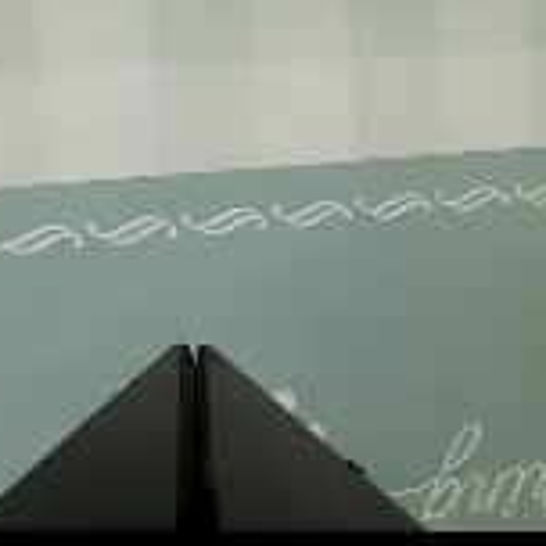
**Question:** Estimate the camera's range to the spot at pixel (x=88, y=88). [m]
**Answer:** 0.299 m

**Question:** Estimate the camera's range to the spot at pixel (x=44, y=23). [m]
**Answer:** 0.292 m

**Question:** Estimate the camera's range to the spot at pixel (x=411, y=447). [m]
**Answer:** 0.355 m

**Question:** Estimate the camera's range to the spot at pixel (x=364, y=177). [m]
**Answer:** 0.339 m

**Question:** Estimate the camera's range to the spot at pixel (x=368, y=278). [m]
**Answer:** 0.343 m

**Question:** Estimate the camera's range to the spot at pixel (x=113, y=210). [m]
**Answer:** 0.306 m

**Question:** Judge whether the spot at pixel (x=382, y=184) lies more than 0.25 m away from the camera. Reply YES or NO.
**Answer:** YES

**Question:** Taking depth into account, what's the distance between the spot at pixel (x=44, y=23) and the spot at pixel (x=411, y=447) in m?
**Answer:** 0.216 m

